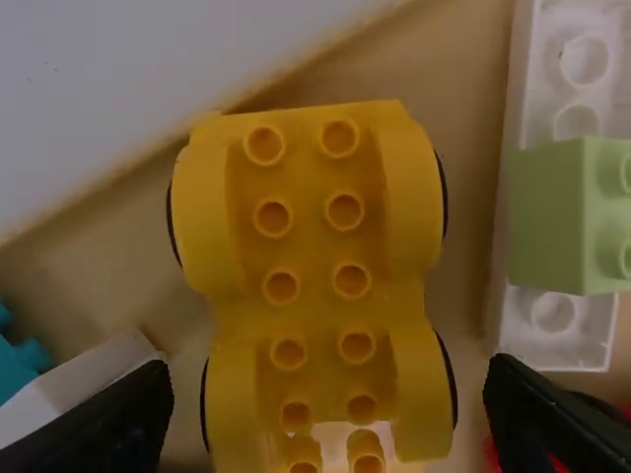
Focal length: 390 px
Prompt: Would the pale green block at (x=557, y=218) have a bigger row number than the white block at (x=552, y=326) in an image array where row 0 is the top?
Response: no

Prompt: To extend this photo's scene beyond the gripper, continuing away from the pale green block at (x=557, y=218), should I add canvas on the right or left edge?
Response: left

Prompt: From the camera's view, to which side is the gripper displaced from the white block at (x=552, y=326), left or right?
Response: left

Prompt: To grab the white block at (x=552, y=326), should the operator jog the gripper to the right or left, as seen in the camera image?
Response: right

Prompt: If the camera panned right, would the pale green block at (x=557, y=218)'s distance from the centre of the view grow?
Response: no

